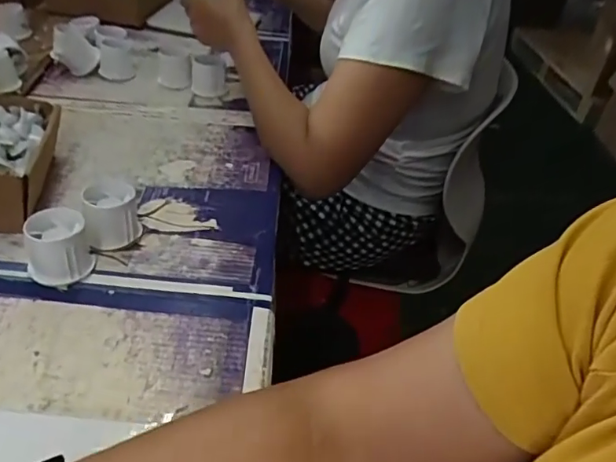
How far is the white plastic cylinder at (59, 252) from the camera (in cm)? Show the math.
Endpoints: (59, 207), (59, 287)
True size ≈ 7.3 cm
Apparent size = 287 − 207 = 80 px
Focal length ≈ 520 px
Distance = focal length × true size ÷ apparent size = 520 × 7.3 ÷ 80 = 47.5 cm
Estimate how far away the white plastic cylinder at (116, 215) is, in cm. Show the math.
Endpoints: (112, 179), (112, 250)
True size ≈ 7.2 cm
Apparent size = 250 − 179 = 71 px
Distance = focal length × true size ÷ apparent size = 520 × 7.2 ÷ 71 = 52.7 cm
